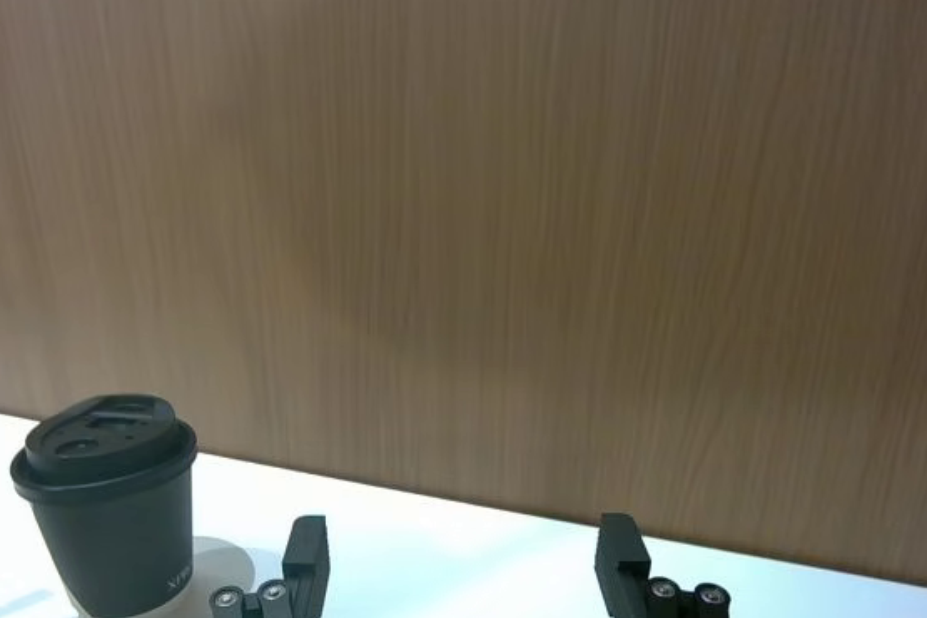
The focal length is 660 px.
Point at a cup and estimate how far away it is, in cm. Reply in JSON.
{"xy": [102, 471], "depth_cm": 30.6}
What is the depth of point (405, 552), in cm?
41.8
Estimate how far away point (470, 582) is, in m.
0.391
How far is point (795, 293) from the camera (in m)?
0.356
